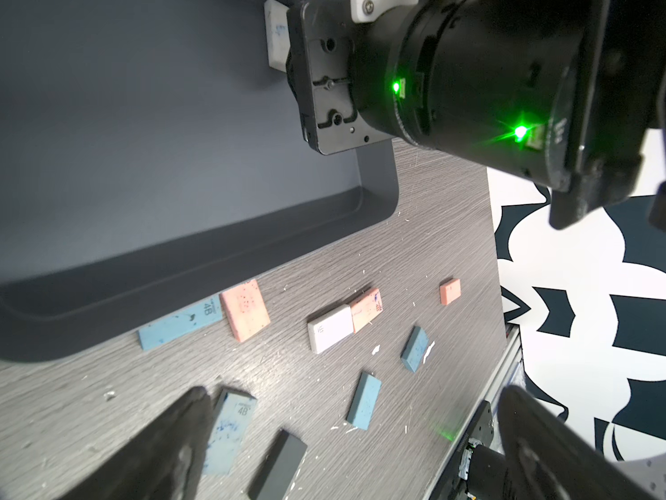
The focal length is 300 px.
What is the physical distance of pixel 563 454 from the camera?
0.066m

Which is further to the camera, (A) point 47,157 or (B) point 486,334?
(B) point 486,334

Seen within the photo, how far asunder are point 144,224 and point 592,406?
83.8 centimetres

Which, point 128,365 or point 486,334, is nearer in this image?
point 128,365

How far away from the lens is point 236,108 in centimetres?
21.2

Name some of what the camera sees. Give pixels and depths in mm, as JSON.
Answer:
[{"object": "bench", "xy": [422, 210], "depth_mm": 394}]

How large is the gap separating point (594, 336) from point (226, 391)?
684 mm

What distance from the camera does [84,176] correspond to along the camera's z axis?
15.8 cm

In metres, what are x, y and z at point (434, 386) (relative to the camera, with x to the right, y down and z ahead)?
(0.140, 0.174, 0.413)

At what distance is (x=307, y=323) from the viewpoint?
0.262 metres

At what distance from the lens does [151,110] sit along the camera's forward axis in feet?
0.582

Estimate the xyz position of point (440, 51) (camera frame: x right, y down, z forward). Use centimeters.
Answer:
(3.5, -6.0, 9.2)

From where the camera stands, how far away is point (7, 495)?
14.7 cm

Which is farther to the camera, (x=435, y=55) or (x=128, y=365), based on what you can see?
(x=128, y=365)

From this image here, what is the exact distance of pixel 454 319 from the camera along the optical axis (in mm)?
458

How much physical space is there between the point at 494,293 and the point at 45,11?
0.656 metres

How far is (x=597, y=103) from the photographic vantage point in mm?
70

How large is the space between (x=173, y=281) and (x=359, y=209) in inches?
6.76
